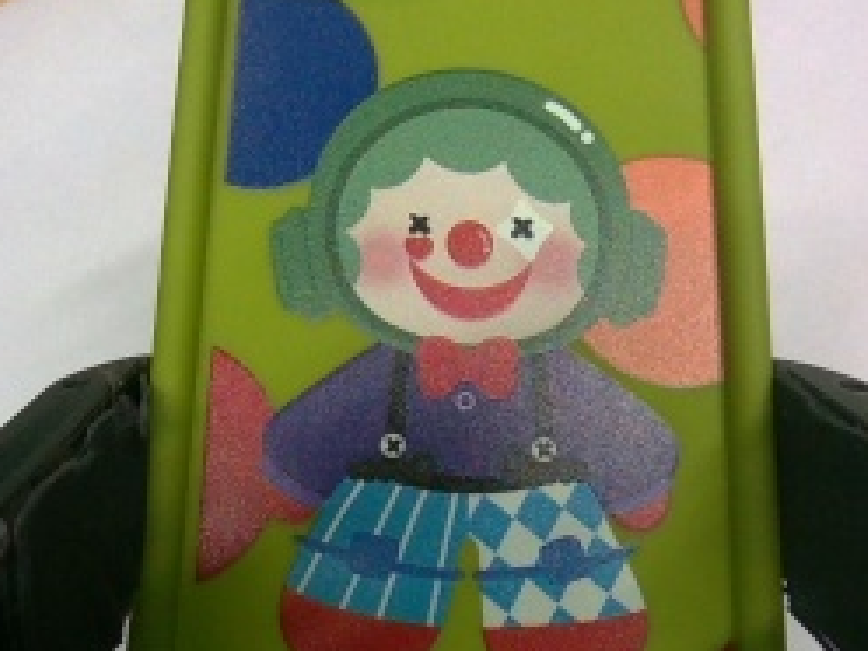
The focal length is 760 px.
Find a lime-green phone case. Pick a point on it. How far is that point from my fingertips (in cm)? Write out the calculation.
Where the fingertips would meet: pixel (446, 429), depth ≈ 11.4 cm
Lime-green phone case: pixel (460, 610), depth ≈ 8.0 cm
Ahead = object depth - fingertip depth = 8.0 - 11.4 = -3.4 cm
Right of the fingertips ≈ -0.1 cm
Down from the fingertips ≈ 1.7 cm
Distance = √(ahead² + right² + down²) = √((-3.4)² + (-0.1)² + 1.7²) = 3.8 cm
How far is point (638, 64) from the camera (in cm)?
9.1
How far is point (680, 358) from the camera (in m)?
0.084
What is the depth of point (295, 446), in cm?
8.3
